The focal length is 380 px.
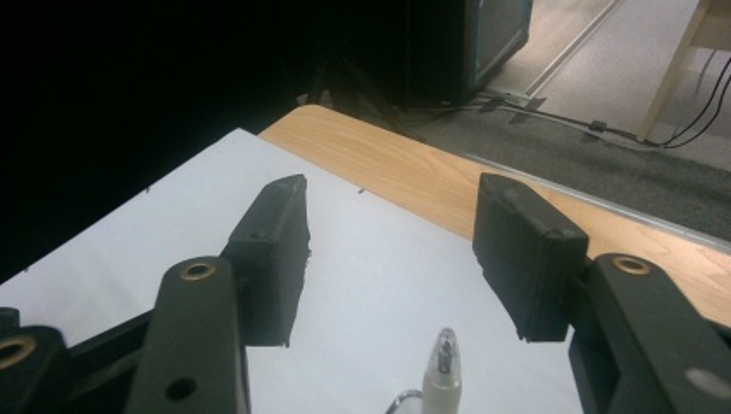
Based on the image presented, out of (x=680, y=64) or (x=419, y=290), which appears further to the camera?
(x=680, y=64)

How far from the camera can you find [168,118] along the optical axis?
0.932 metres

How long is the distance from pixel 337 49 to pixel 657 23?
5.424 ft

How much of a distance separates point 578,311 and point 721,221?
1.350m

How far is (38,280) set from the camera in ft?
1.097

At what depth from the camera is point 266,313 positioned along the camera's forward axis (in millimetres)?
78

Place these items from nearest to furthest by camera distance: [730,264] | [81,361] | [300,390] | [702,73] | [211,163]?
1. [81,361]
2. [300,390]
3. [730,264]
4. [211,163]
5. [702,73]

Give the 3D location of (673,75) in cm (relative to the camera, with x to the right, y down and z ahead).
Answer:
(92.1, -39.4, 111.1)

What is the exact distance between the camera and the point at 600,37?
180.7 centimetres

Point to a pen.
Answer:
(442, 366)

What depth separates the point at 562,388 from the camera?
0.693 ft

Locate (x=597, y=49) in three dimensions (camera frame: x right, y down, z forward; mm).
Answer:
(1085, -736, 1736)

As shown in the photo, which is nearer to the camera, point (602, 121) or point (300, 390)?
point (300, 390)

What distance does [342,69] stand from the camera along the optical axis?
135.4cm

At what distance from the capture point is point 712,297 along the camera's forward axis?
0.252 metres

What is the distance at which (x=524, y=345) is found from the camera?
0.755 feet

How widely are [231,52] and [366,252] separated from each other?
969 mm

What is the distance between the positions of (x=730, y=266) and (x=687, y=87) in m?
1.589
